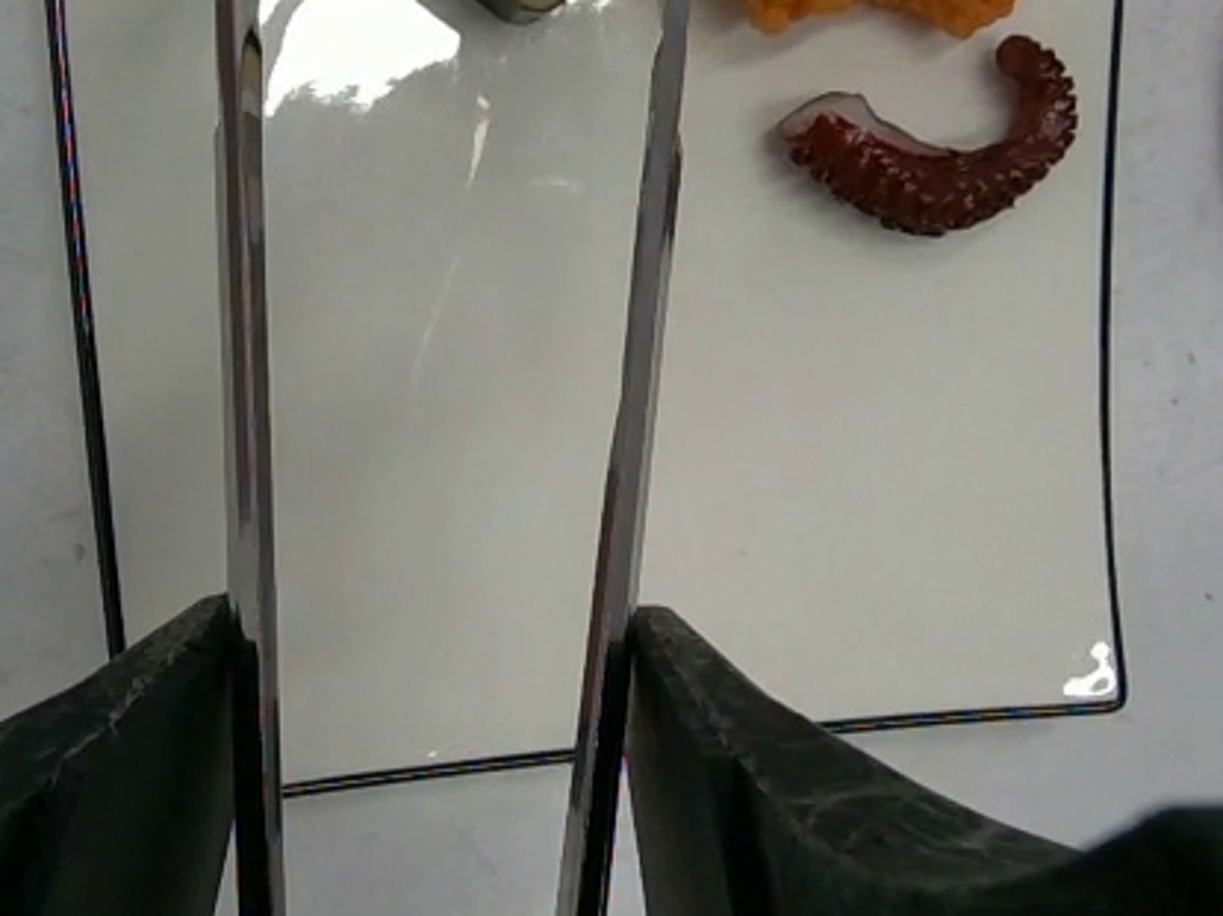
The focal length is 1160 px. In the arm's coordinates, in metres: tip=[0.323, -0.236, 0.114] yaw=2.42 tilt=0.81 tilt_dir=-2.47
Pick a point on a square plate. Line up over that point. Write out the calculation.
Square plate: pixel (440, 402)
Spot straight below the gripper: (374, 546)
Offset right in the image ≈ 0.014 m
Offset up in the image ≈ 0.030 m
Image right, in the arm's axes = (cos(yaw), sin(yaw)) = (cos(2.42), sin(2.42)) = (-0.751, 0.661)
Image up, in the arm's axes = (-sin(yaw), cos(yaw)) = (-0.661, -0.751)
Move = offset right × image right + offset up × image up = 0.014 × (-0.751, 0.661) + 0.030 × (-0.661, -0.751) = (-0.030, -0.013) m
New position = tip + move = (0.323, -0.236) + (-0.030, -0.013) = (0.293, -0.249) m
Length of the move = √((-0.030)² + (-0.013)²) = 0.033 m
Lined up already (within 0.02 m)? 0.033 ≥ 0.02, so no
